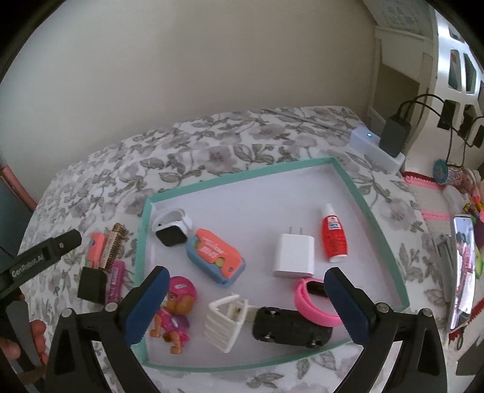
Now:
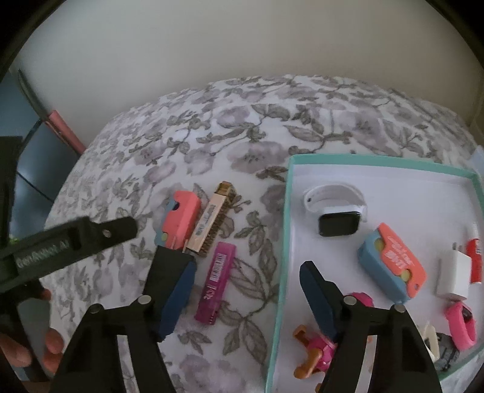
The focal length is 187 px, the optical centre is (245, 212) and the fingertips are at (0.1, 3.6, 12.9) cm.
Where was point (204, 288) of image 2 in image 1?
[109, 289]
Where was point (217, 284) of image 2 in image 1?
[115, 286]
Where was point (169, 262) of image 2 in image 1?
[91, 277]
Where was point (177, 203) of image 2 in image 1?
[94, 241]
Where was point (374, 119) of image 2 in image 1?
[226, 148]
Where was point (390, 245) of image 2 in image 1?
[204, 243]
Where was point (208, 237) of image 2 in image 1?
[109, 258]
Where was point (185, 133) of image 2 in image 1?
[101, 190]
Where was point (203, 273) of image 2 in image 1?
[109, 281]
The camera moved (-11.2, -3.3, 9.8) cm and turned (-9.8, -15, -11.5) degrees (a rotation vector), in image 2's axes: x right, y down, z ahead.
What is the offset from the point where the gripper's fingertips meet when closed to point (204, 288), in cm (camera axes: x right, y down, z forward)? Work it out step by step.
Same point in image 1: (109, 289)
Lens distortion: too large to triangulate
Depth by eye ≈ 15.9 cm
Right of the camera ≈ -3.8 cm
Down from the camera ≈ 6.9 cm
From the fingertips = (right, down, depth) − fingertips = (-3.8, 6.9, 15.9) − (0.1, 3.6, 12.9) = (-3.9, 3.3, 3.0) cm
If I closed now, would that point be between the fingertips? no
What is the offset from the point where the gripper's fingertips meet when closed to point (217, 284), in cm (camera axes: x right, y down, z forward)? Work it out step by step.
Same point in image 1: (115, 286)
Lens distortion: too large to triangulate
Depth by eye ≈ 15.9 cm
Right of the camera ≈ -2.5 cm
Down from the camera ≈ 6.4 cm
From the fingertips = (right, down, depth) − fingertips = (-2.5, 6.4, 15.9) − (0.1, 3.6, 12.9) = (-2.6, 2.8, 3.0) cm
If I closed now, would that point be between the fingertips? no
